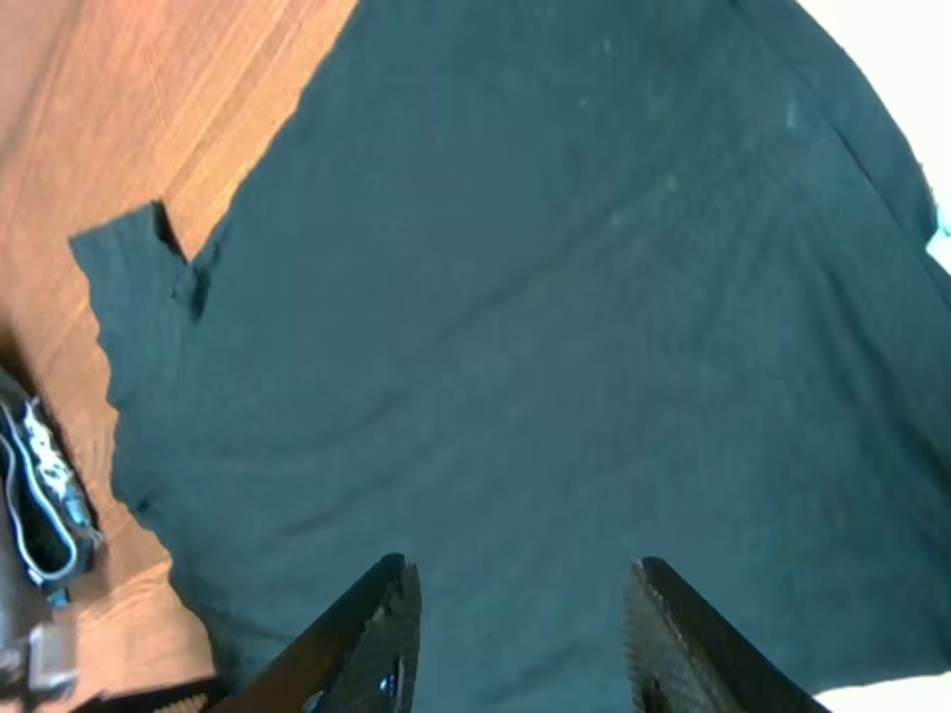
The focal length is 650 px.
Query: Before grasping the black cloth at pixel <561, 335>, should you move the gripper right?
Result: Yes.
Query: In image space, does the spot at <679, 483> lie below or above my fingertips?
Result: Above.
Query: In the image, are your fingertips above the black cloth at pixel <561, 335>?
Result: No.
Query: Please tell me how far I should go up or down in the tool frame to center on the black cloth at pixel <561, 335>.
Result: Down by 4.3 centimetres.
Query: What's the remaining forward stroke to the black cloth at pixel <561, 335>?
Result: 19.9 centimetres.
